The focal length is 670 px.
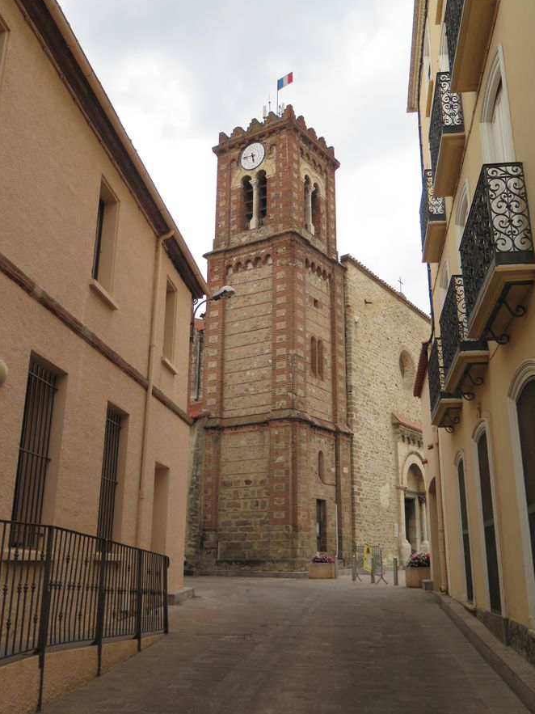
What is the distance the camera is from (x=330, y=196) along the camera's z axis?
31.2 m

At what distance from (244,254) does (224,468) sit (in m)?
8.87

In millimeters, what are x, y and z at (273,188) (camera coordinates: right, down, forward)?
(262, -7273, 28910)

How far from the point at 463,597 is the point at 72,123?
9313mm

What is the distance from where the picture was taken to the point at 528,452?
6437 millimetres

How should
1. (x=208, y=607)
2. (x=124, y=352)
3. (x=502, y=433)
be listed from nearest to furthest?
(x=502, y=433), (x=124, y=352), (x=208, y=607)

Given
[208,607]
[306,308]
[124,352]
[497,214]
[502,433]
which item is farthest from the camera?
[306,308]

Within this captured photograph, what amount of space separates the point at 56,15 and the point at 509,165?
5163mm

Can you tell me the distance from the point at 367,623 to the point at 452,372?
449cm

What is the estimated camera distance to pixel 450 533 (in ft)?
41.1

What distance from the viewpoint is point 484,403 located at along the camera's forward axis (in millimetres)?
8523

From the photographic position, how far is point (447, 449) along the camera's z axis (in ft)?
41.5

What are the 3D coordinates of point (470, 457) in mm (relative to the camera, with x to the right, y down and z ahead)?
(2931, 1444, 9693)

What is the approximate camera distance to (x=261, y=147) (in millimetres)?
30115

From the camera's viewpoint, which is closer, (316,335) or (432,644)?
(432,644)

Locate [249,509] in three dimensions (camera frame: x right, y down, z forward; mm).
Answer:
(-658, 5530, 24714)

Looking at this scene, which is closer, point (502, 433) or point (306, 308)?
point (502, 433)

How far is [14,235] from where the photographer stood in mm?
6936

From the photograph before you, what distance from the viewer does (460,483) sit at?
36.6 feet

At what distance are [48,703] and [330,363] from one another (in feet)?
74.2

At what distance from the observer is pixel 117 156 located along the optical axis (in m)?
9.77

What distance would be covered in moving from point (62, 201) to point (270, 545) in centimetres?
1810

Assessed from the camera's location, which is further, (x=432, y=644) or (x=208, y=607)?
(x=208, y=607)
